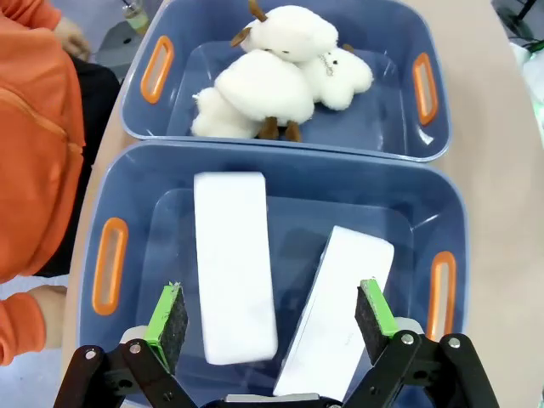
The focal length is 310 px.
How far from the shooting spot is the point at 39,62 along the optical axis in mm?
255

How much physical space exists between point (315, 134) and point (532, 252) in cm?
30.5

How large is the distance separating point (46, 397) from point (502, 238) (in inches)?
72.14

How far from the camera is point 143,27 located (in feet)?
2.97

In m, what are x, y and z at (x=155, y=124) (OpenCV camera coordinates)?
(-0.119, -0.086, 0.292)

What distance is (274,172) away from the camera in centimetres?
24.7

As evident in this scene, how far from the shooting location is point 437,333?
20.5 centimetres

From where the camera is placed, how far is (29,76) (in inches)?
9.59

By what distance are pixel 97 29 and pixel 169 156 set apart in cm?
189.1

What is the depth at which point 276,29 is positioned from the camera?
22.8 centimetres

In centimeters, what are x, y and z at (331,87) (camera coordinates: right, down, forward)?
(5.8, -11.8, 28.3)

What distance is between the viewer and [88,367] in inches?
3.06

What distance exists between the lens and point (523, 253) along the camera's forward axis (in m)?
0.28

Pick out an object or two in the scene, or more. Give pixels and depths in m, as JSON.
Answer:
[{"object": "fluffy cream plush toys", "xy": [285, 70], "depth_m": 0.245}]

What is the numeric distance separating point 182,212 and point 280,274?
0.370 feet

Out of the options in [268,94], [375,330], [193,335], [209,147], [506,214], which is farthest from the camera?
[506,214]

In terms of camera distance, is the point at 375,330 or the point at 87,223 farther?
the point at 87,223

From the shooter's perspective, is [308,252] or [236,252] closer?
[236,252]
